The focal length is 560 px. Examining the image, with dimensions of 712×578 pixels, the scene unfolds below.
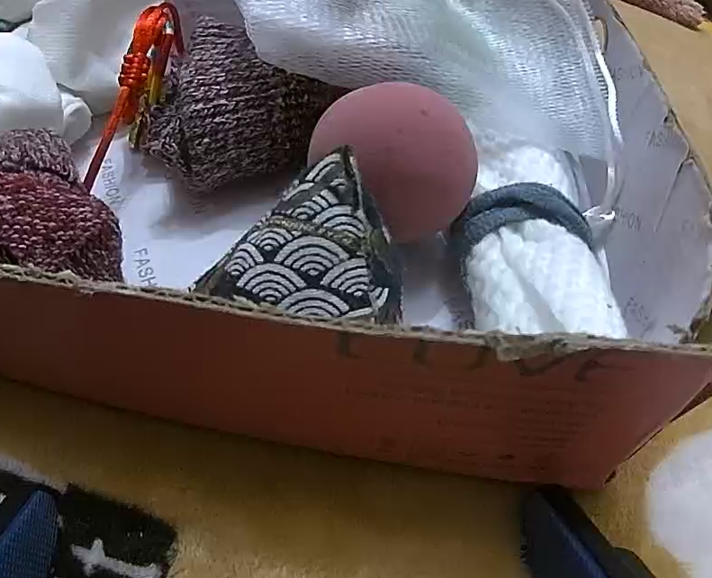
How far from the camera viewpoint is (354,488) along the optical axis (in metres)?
0.109

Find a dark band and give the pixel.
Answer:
(526, 203)

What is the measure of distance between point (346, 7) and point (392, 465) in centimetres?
12.1

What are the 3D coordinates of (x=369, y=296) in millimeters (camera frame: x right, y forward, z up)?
(3, 104, -1)

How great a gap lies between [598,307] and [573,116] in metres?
0.067

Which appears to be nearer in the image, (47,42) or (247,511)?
(247,511)

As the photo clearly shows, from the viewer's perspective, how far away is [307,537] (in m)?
0.101

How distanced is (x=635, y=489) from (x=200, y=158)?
13.8cm

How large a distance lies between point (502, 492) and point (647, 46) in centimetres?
33.2

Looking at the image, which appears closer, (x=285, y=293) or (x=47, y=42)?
(x=285, y=293)

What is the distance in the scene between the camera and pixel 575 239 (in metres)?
0.123

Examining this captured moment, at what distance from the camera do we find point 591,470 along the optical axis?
0.329ft

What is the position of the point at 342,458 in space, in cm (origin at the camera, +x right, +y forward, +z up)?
(-0.2, 11.2, -3.5)

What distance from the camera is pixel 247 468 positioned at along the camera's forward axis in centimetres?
10.9

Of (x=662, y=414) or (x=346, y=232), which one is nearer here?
(x=662, y=414)

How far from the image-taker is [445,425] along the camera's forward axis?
0.091 m

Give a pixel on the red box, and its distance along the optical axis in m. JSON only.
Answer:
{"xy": [379, 392], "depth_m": 0.085}

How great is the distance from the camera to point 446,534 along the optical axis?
0.342ft

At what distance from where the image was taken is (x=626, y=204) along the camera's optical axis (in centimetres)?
14.0
